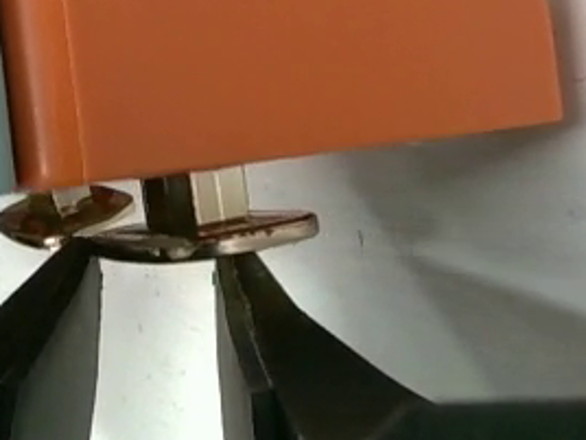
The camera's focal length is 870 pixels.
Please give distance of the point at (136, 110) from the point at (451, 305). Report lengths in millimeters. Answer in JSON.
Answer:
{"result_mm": 82}
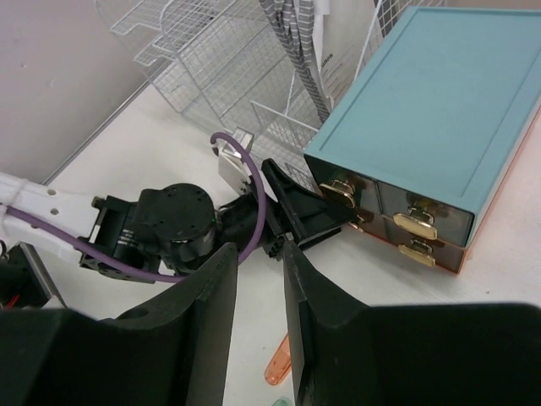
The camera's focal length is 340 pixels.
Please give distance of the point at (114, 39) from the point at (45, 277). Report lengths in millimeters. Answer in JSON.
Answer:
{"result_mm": 597}
